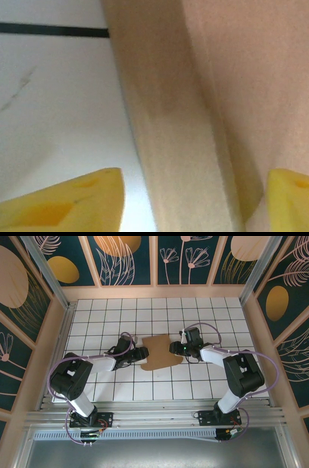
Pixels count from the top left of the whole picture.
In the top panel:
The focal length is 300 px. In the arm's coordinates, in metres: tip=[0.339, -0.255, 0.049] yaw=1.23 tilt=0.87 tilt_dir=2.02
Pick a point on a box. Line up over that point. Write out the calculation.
Box: pixel (290, 42)
Where the gripper would land: (194, 182)
Gap right in the picture: about 0.035 m
Gap up in the picture: about 0.047 m
Picture right, in the arm's axes = (cos(yaw), sin(yaw)) = (cos(1.23), sin(1.23)) = (0.334, 0.942)
Picture up, in the arm's axes = (-sin(yaw), cos(yaw)) = (-0.942, 0.334)
Move = gap right * picture right + gap up * picture up = 0.035 * (0.334, 0.942) + 0.047 * (-0.942, 0.334) = (-0.033, 0.049) m
Goal = tip + move = (0.339, -0.255) + (-0.033, 0.049) = (0.306, -0.206) m
Length of the move = sqrt((-0.033)^2 + 0.049^2) = 0.059 m
Lined up before the move (within 0.02 m)? 0.059 >= 0.02, so no
